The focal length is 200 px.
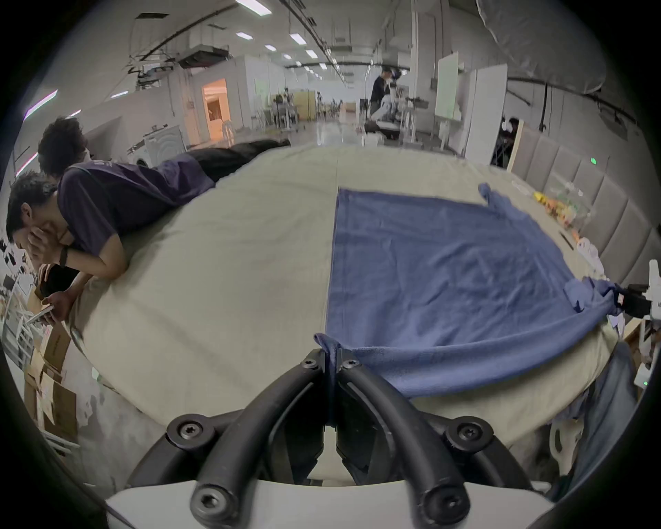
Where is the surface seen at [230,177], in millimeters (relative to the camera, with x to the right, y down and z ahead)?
(-362, -318, 602)

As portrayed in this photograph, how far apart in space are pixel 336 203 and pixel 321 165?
11.67 inches

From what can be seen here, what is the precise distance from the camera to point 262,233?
33.9 cm

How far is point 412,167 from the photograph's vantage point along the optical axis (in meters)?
0.622

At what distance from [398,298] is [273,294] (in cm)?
16.1

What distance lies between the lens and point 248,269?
0.279 m

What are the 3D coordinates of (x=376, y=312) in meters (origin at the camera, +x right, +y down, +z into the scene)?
(0.054, 0.056, 0.225)

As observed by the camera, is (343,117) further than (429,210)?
Yes

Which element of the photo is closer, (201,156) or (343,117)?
(201,156)

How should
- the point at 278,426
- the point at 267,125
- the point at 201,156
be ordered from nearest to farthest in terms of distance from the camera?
the point at 278,426 → the point at 201,156 → the point at 267,125

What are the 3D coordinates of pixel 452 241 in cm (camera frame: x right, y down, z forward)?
(22.4, -4.3, 31.5)

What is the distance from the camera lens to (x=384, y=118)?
10.605ft

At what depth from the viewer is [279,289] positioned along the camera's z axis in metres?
0.252

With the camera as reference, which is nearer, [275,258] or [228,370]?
[228,370]

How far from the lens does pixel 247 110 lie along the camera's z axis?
4.684 meters

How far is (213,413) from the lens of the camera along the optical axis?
13.9 centimetres

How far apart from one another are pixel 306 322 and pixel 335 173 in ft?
1.566

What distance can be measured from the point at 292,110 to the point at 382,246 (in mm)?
6472

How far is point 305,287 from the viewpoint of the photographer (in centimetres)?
25.4

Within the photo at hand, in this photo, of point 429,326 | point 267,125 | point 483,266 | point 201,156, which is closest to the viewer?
point 429,326

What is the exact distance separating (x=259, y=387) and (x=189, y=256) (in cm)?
27.3

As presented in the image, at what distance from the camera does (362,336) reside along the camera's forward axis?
20.4 centimetres

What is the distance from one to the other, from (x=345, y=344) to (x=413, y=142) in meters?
4.255
